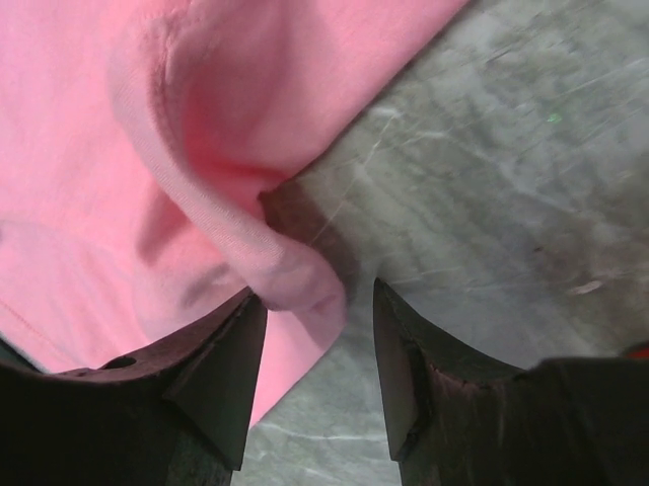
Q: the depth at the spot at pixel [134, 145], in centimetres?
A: 9.7 centimetres
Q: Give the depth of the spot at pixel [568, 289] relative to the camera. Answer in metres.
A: 0.131 metres
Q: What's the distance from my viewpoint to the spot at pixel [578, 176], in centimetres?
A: 11.3 centimetres
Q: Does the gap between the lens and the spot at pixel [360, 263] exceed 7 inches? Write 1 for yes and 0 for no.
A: 0
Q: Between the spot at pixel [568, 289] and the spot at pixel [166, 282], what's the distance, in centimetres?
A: 13.8 centimetres
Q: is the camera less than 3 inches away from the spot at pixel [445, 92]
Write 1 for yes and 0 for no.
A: 0
